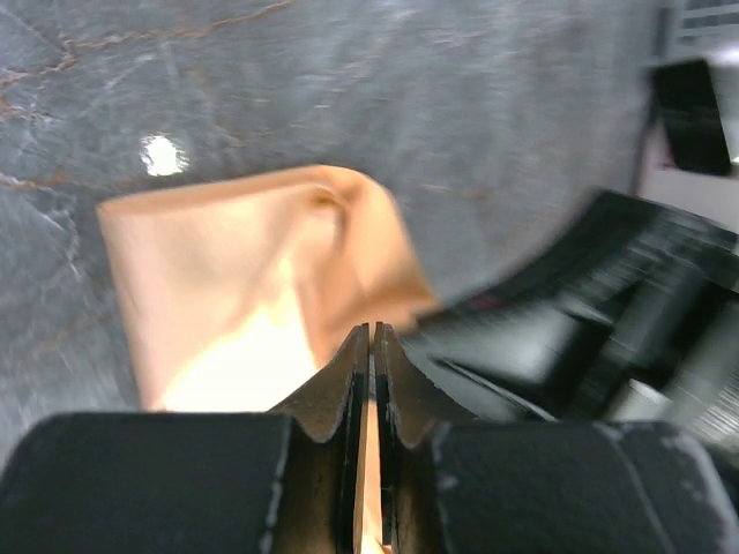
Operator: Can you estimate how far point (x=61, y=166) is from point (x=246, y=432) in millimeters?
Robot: about 128 mm
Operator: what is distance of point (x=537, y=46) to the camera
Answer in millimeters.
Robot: about 238 mm
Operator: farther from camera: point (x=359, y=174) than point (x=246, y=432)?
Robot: yes
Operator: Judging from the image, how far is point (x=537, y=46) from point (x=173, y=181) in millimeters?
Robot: about 200 mm
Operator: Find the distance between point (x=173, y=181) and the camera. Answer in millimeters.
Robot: about 145 mm
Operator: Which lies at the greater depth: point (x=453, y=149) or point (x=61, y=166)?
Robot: point (x=453, y=149)
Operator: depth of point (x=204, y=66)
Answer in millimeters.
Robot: about 141 mm
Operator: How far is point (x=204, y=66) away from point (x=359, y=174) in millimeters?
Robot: about 65 mm
